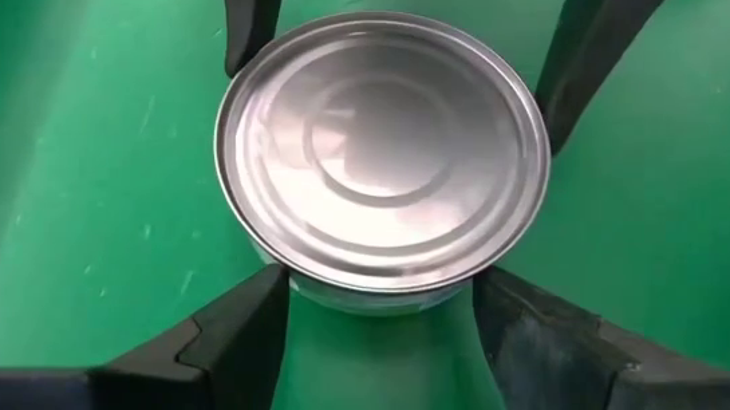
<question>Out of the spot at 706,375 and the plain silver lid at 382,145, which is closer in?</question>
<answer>The spot at 706,375.</answer>
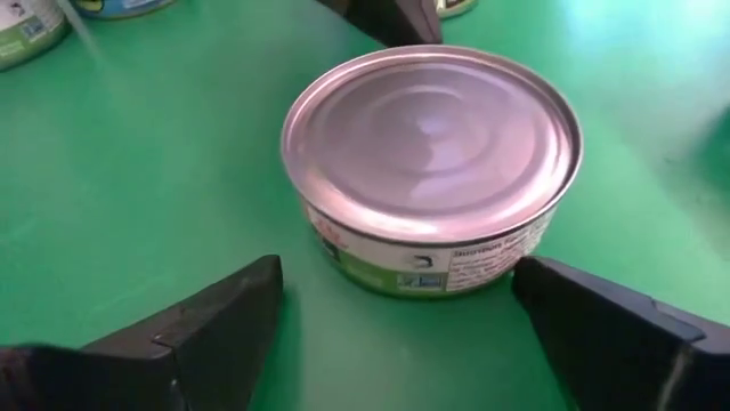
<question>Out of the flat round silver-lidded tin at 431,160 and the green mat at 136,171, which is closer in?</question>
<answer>The flat round silver-lidded tin.</answer>
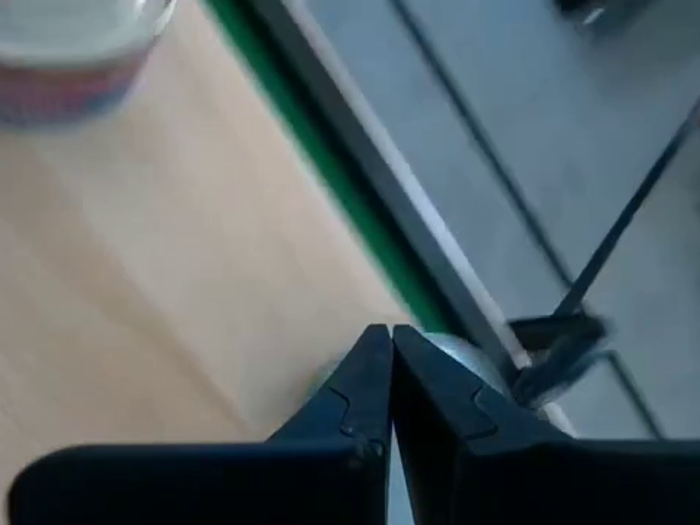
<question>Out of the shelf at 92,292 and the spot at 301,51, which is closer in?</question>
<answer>The shelf at 92,292.</answer>
